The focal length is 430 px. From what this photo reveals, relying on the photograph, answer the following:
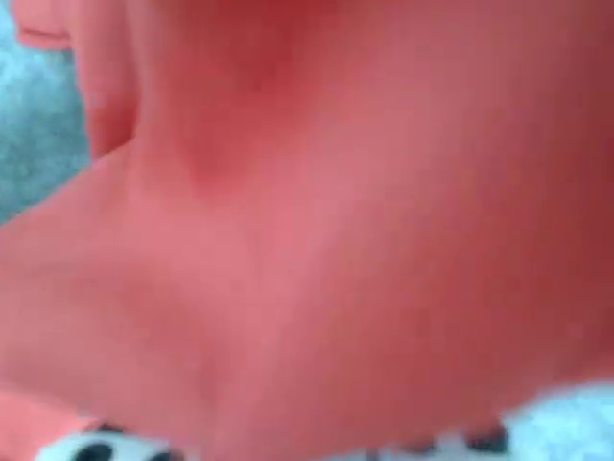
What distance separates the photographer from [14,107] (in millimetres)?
106

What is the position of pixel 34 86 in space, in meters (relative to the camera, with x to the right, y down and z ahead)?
(-0.065, -0.035, 0.105)

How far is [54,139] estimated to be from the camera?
0.359 ft

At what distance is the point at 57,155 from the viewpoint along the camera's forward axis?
111 millimetres

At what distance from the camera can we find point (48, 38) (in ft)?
0.318

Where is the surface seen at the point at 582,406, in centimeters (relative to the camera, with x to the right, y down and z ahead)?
(9.2, 5.8, 14.3)

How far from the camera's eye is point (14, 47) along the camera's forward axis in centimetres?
10.1

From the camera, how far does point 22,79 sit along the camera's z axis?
10.4cm

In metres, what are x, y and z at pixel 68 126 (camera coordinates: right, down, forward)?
(-0.059, -0.026, 0.108)

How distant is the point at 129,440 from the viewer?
73 mm

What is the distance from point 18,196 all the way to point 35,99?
2.7 cm

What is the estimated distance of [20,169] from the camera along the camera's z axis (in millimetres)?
112

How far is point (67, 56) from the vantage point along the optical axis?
10.2 centimetres
